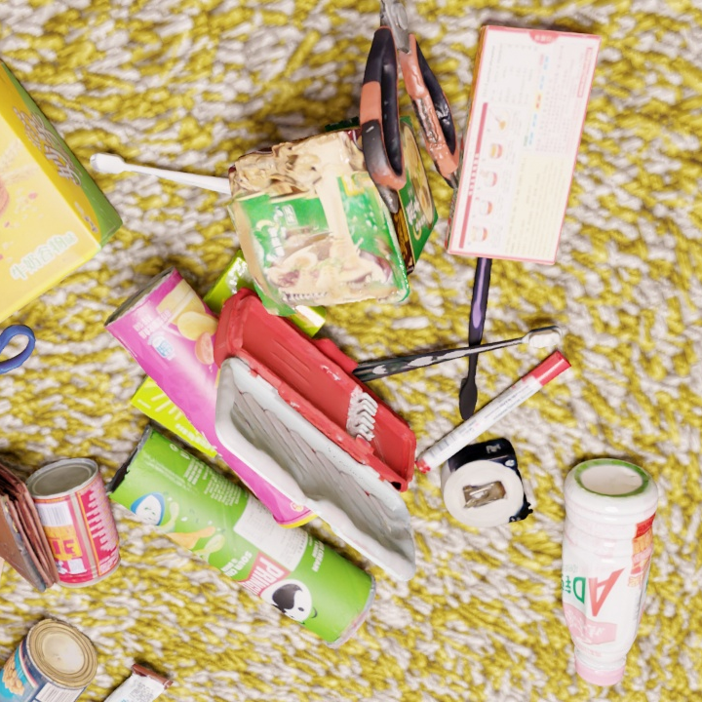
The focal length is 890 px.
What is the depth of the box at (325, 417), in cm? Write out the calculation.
Endpoints: (238, 292), (409, 577)
Actual size ≈ 23.8 cm
Size in the image = √((409 - 238)² + (577 - 292)²) = 332 px
Distance = focal length · actual size / size in the image = 890 · 23.8 / 332 = 63.8 cm
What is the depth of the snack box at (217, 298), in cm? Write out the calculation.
Endpoints: (316, 307), (209, 456)
Actual size ≈ 14.8 cm
Size in the image = √((316 - 209)² + (456 - 307)²) = 183 px
Distance = focal length · actual size / size in the image = 890 · 14.8 / 183 = 72.0 cm
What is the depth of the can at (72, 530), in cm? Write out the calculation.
Endpoints: (57, 460), (98, 581)
Actual size ≈ 11.0 cm
Size in the image = √((98 - 57)² + (581 - 460)²) = 128 px
Distance = focal length · actual size / size in the image = 890 · 11.0 / 128 = 76.5 cm
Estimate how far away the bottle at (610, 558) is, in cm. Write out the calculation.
Endpoints: (612, 457), (606, 685)
Actual size ≈ 18.5 cm
Size in the image = √((612 - 606)² + (685 - 457)²) = 228 px
Distance = focal length · actual size / size in the image = 890 · 18.5 / 228 = 72.2 cm
